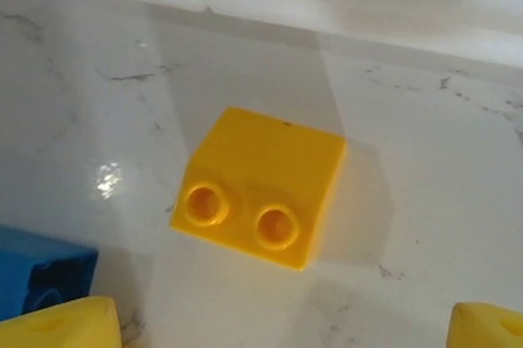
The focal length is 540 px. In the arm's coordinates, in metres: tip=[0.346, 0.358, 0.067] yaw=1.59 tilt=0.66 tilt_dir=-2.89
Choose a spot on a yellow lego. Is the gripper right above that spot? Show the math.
Yellow lego: at (258, 182)
Spot straight below the gripper: (316, 300)
Offset right in the image ~ -0.008 m
Offset up in the image ~ 0.027 m
Image right, in the arm's axes = (cos(yaw), sin(yaw)) = (cos(1.59), sin(1.59)) = (-0.019, 1.000)
Image up, in the arm's axes = (-sin(yaw), cos(yaw)) = (-1.000, -0.019)
Move = offset right * image right + offset up * image up = -0.008 * (-0.019, 1.000) + 0.027 * (-1.000, -0.019) = (-0.027, -0.009) m
New position = tip + move = (0.346, 0.358) + (-0.027, -0.009) = (0.319, 0.349) m
Length of the move = sqrt((-0.027)**2 + (-0.009)**2) = 0.028 m
Lined up (within 0.02 m)? 0.028 >= 0.02, so no
